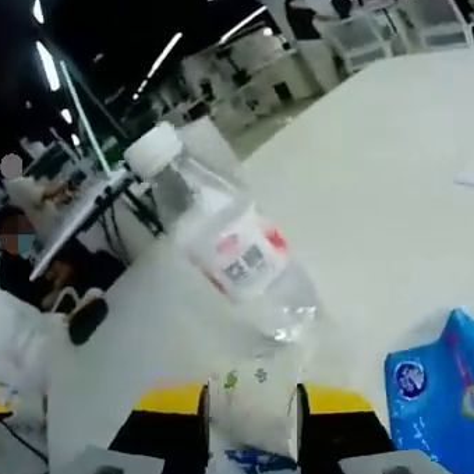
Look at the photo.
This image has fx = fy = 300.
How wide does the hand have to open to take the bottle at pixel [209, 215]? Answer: 0.047 meters
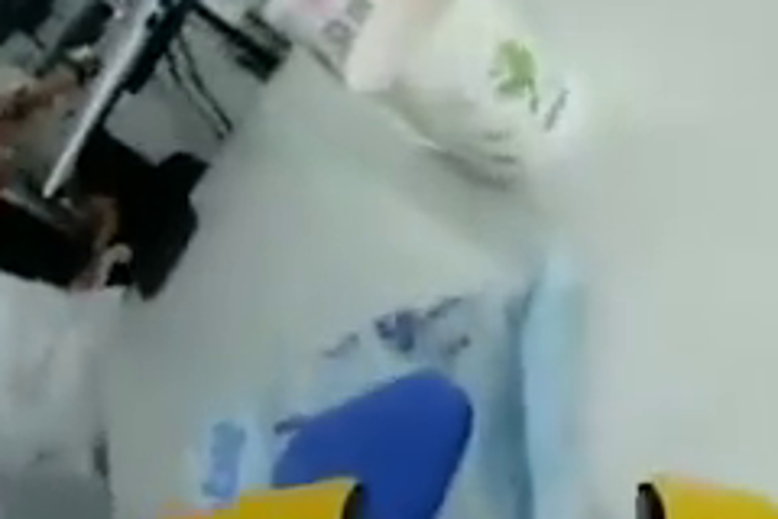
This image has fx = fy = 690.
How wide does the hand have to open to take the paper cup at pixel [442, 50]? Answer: 0.058 meters
